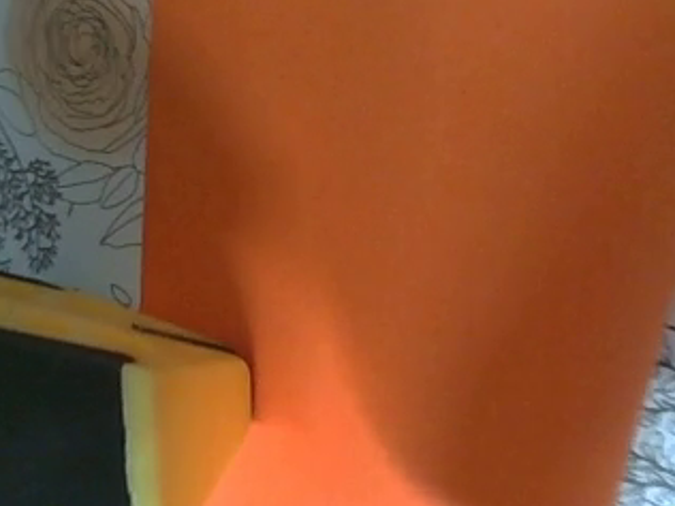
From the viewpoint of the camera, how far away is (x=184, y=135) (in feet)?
0.474

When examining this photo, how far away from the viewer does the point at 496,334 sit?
0.129m

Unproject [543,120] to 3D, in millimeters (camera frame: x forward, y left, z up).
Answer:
(121, -27, 18)

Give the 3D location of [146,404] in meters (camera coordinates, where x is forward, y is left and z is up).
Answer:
(0.112, 0.026, -0.021)

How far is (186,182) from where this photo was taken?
5.76 inches

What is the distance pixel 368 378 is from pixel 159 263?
0.044 metres

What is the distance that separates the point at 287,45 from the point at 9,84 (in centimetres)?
6.1

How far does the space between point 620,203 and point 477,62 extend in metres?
0.027

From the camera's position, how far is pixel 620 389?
0.405 ft

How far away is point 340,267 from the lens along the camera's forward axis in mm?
137

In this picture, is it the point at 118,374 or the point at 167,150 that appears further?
the point at 167,150

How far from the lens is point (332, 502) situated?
5.77 inches

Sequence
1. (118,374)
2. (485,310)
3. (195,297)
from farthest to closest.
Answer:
(195,297)
(485,310)
(118,374)

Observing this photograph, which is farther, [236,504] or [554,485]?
[236,504]

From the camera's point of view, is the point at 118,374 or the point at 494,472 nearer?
the point at 118,374

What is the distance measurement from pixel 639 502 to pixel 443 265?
0.146ft

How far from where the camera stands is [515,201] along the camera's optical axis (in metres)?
0.124

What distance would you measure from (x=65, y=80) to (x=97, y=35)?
0.011 metres

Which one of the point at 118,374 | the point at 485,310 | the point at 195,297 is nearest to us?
the point at 118,374

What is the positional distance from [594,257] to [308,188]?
44mm

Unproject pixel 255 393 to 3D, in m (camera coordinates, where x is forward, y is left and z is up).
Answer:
(0.149, 0.015, -0.025)

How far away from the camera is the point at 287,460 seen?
0.149 metres

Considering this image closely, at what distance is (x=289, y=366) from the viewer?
0.475ft
